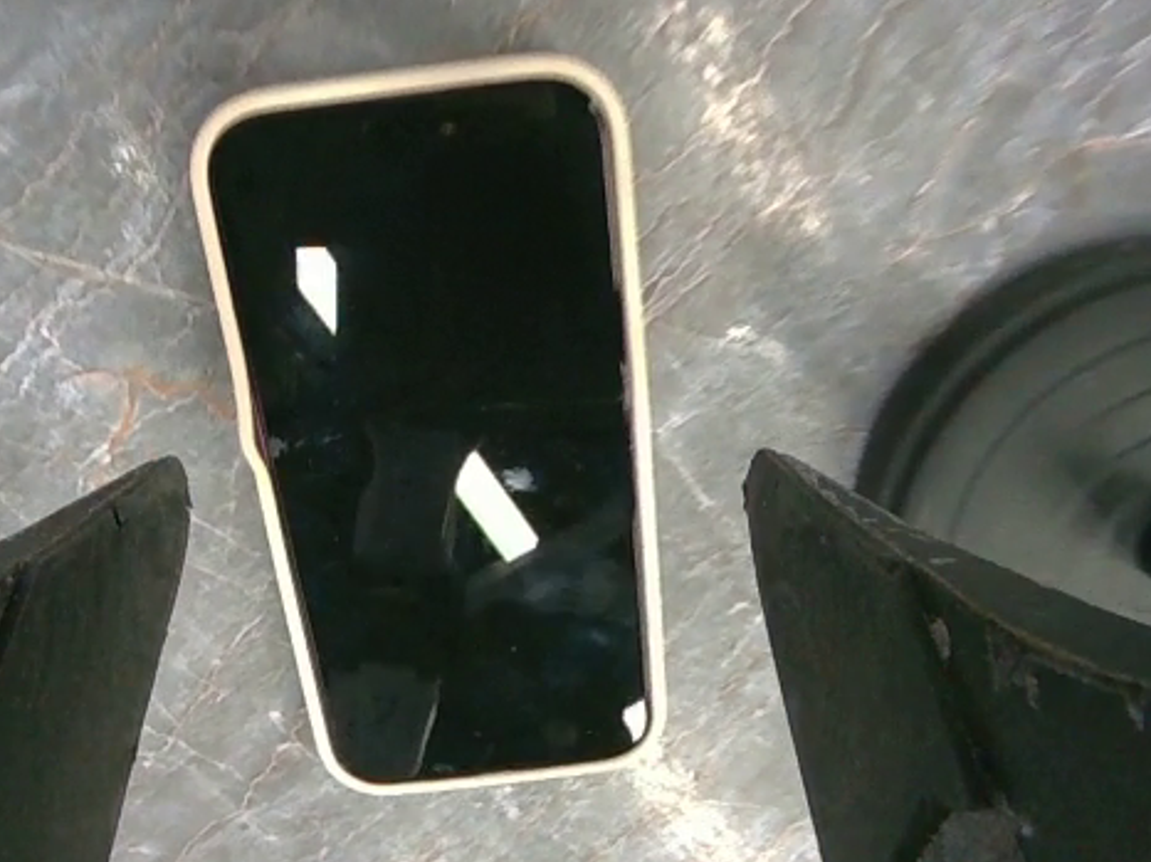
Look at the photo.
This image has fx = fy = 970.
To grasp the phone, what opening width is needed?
7.6 centimetres
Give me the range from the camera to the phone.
16.9 centimetres
